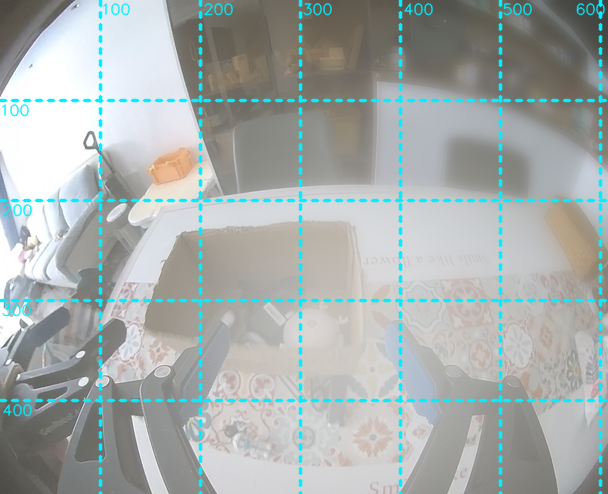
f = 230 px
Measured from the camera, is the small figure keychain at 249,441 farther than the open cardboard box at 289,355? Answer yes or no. yes
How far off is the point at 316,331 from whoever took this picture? around 28.7 cm
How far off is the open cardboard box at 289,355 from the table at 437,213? around 47.5 cm
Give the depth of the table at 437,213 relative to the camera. around 48.3 cm
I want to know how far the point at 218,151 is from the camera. around 110.3 cm
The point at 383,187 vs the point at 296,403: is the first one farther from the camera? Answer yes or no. yes
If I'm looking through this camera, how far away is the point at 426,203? around 50.8 cm
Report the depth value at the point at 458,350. around 28.9 cm
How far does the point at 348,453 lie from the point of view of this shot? around 22.5 cm
